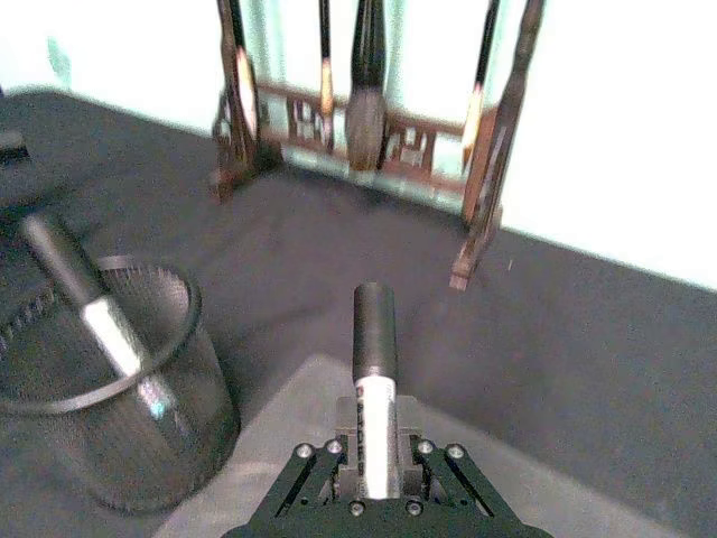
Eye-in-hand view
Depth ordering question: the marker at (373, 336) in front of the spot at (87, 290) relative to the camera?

Yes

